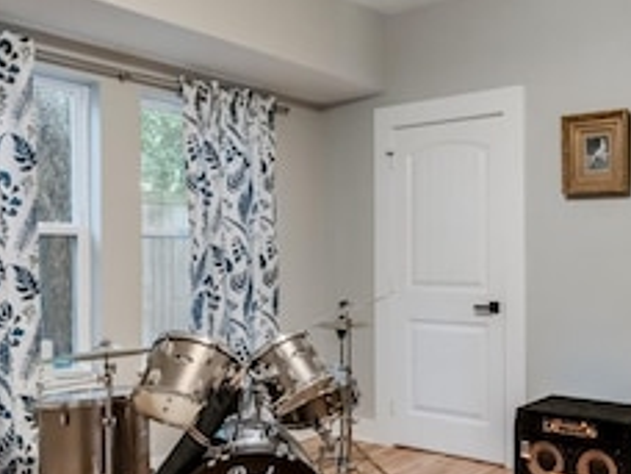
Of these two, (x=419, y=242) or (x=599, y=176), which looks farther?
(x=419, y=242)

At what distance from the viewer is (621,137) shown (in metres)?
3.18

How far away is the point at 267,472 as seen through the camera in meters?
2.25

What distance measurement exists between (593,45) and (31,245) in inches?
106

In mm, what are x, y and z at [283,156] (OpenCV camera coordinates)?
(-140, -474, 4380)

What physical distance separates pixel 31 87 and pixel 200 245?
1.06m

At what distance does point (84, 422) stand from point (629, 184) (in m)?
2.51

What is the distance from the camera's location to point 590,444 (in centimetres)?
292

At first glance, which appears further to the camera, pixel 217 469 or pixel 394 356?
pixel 394 356

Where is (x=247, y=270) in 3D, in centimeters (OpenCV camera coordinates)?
(-32, 19, 399)

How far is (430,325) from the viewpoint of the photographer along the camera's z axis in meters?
4.06

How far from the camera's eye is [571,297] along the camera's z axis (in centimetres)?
339

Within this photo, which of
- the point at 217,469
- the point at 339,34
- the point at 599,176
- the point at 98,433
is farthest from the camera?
the point at 339,34

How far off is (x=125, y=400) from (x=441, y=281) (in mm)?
1917

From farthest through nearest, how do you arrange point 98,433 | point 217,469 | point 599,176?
point 599,176 → point 98,433 → point 217,469

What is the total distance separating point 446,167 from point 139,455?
2.16 meters

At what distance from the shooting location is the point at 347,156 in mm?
4497

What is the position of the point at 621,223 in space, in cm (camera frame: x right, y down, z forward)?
(149, -6, 320)

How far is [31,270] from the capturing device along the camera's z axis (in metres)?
3.22

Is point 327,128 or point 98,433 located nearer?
point 98,433

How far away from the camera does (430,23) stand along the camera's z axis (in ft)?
13.2

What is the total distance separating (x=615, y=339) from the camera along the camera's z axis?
3219mm

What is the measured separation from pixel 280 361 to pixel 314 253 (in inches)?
76.9
